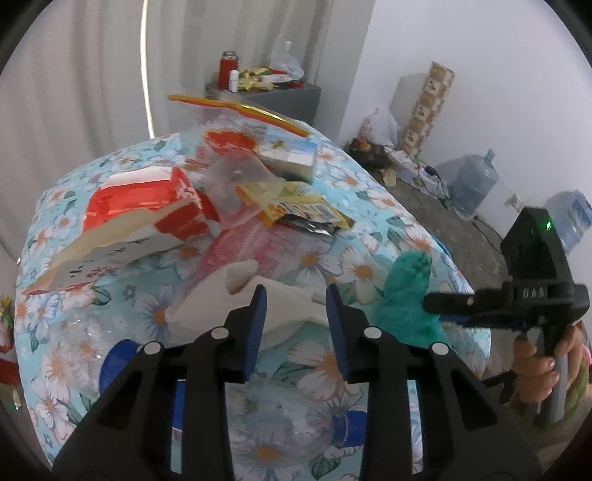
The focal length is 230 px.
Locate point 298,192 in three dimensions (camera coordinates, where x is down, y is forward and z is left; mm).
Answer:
(-50, 258, 0)

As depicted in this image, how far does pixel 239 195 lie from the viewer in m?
0.229

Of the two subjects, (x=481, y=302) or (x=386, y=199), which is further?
(x=386, y=199)

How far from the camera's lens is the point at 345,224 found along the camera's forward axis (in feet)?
0.833

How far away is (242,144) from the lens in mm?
209

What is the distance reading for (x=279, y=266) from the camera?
0.223 m

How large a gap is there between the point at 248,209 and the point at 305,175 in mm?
95

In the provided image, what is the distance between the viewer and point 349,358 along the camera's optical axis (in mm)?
67

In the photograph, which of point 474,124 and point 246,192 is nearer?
point 246,192

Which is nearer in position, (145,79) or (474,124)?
(145,79)

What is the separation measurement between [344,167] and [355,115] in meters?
1.114

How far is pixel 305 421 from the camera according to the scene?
13.6 cm

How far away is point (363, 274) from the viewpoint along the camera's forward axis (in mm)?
235

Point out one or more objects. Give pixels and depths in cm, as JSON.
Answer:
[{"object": "green bag", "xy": [407, 296], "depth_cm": 17.0}, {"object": "white paper", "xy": [237, 292], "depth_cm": 16.0}]

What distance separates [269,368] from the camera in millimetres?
162

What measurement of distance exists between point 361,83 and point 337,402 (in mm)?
1415

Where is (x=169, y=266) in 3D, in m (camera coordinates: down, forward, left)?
(0.031, 0.203, 0.129)

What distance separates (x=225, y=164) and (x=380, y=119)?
1448mm
